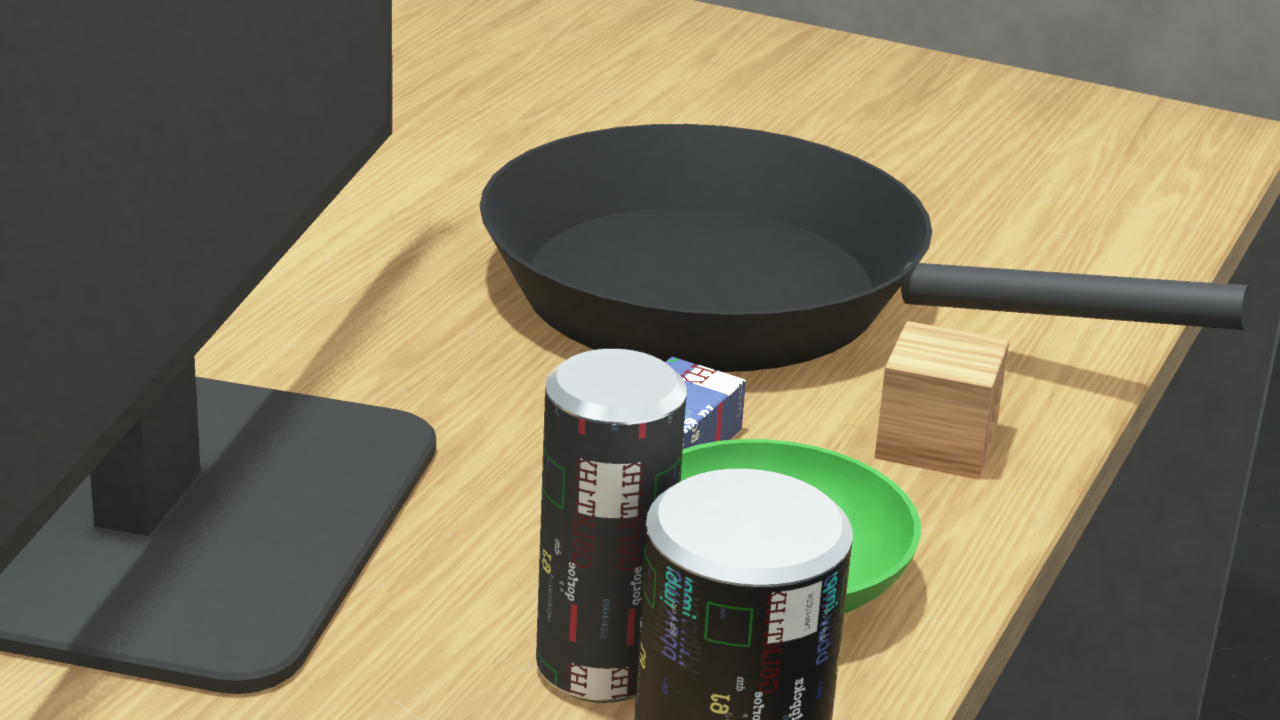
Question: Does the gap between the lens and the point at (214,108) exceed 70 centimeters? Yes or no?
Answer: Yes.

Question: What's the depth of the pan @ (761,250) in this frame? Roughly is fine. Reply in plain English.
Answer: The pan @ (761,250) appears at a camera distance of 124 centimeters.

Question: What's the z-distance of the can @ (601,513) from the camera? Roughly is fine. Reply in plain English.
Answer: Seen from the camera, the can @ (601,513) lies at a depth of 83 centimeters.

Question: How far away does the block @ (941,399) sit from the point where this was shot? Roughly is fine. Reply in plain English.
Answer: In camera coordinates, the block @ (941,399) has a depth of 103 centimeters.

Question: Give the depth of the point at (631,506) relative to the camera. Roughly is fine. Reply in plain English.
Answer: The photo places the point at (631,506) at a depth of 83 centimeters.

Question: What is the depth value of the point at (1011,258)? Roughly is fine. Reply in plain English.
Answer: The distance between the lens and the point at (1011,258) is 126 centimeters.

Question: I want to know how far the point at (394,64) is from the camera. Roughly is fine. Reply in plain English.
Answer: In camera coordinates, the point at (394,64) has a depth of 147 centimeters.

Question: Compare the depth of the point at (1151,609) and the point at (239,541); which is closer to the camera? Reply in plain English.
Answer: Between the point at (239,541) and the point at (1151,609), the nearer to the camera turns out to be the point at (239,541).

